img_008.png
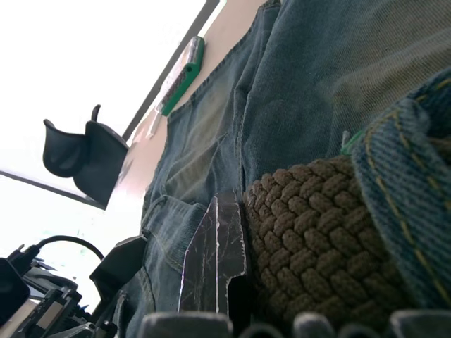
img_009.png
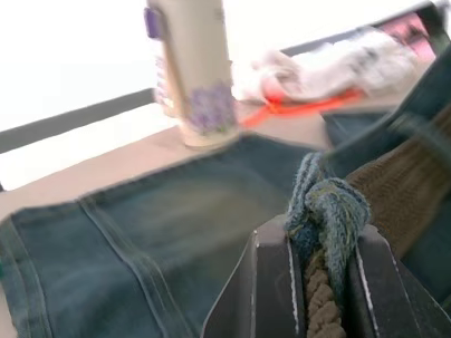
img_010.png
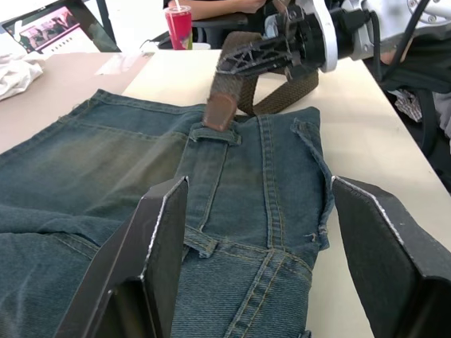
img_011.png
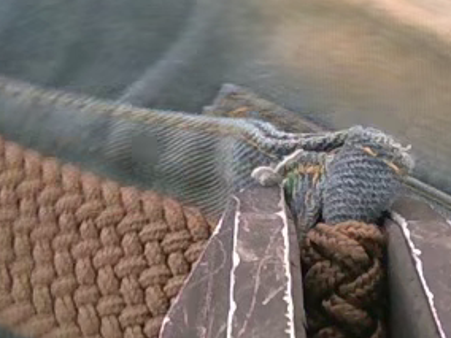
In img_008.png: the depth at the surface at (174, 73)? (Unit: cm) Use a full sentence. The distance from the camera to the surface at (174, 73) is 59.4 cm.
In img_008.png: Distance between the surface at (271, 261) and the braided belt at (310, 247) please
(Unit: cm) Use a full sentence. The braided belt at (310, 247) lies at a distance from the surface at (271, 261) of about 0.9 cm.
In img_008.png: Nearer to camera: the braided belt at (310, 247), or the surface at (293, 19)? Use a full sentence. The braided belt at (310, 247) and the surface at (293, 19) differ in depth, and the closer of them is the braided belt at (310, 247).
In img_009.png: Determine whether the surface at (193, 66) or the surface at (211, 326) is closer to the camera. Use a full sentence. Between the surface at (193, 66) and the surface at (211, 326), the one closer to the camera is the surface at (211, 326).
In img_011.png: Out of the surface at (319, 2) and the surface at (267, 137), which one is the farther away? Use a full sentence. Ranking the surface at (319, 2) and the surface at (267, 137) by depth, the farther comes out as the surface at (319, 2).
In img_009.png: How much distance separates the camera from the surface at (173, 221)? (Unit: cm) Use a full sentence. The surface at (173, 221) sits 37.3 cm from the camera.
